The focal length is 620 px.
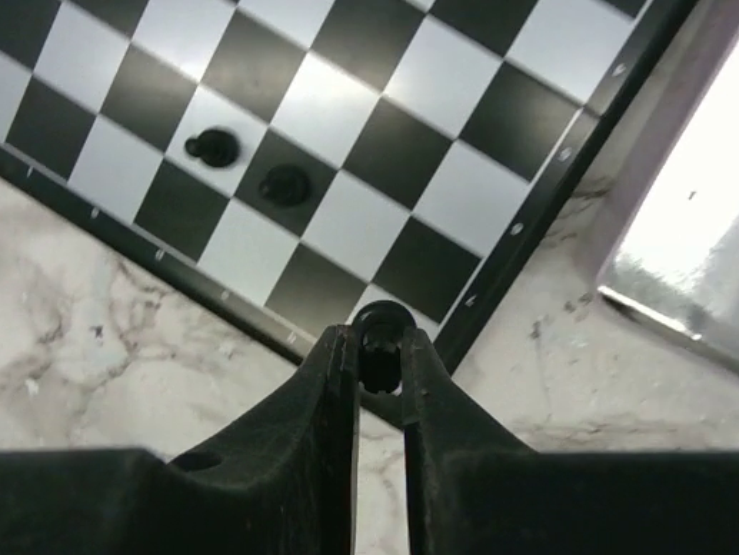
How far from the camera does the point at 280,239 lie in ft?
0.799

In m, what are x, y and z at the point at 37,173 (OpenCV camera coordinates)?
(-0.135, -0.042, 0.258)

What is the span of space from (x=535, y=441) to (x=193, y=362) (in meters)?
0.152

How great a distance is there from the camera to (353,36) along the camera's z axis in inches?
8.75

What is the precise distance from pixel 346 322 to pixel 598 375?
10.3cm

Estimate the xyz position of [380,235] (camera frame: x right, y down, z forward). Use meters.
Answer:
(0.005, -0.016, 0.235)

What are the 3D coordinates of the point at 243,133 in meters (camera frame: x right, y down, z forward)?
(-0.048, -0.055, 0.238)

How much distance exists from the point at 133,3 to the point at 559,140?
0.167 m

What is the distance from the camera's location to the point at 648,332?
239 millimetres

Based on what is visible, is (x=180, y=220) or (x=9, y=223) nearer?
(x=180, y=220)

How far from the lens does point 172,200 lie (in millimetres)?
249

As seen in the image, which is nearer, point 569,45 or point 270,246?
point 569,45

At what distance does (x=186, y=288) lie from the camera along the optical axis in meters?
0.256

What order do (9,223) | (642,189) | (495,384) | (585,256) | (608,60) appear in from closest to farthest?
(642,189), (608,60), (585,256), (495,384), (9,223)

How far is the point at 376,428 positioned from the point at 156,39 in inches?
7.08

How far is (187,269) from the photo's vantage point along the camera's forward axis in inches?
9.99

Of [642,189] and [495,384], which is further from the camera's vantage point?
[495,384]

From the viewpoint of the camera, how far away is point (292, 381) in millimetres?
108

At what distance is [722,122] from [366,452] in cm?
19.4

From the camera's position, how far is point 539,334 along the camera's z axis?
0.248 m

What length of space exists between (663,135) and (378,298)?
0.381 feet

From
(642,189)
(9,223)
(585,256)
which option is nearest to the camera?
(642,189)

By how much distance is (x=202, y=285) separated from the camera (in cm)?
25.4
